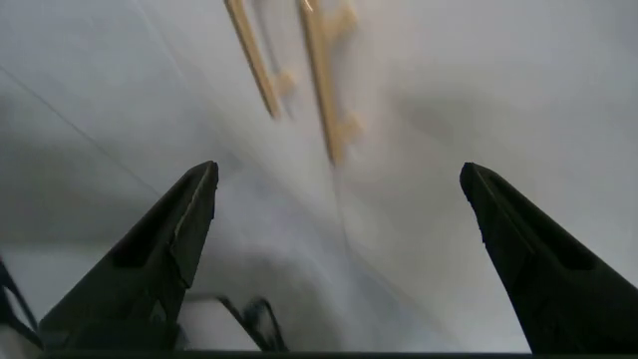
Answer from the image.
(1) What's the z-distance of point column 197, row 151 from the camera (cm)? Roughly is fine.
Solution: I'd estimate 72 centimetres.
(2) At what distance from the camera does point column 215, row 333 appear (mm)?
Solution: About 629 millimetres from the camera.
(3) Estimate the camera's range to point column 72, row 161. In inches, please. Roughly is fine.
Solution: Close to 22 inches.
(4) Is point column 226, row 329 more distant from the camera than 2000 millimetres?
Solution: No
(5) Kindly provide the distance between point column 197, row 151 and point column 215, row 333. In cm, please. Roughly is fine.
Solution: It comes to 38 centimetres.
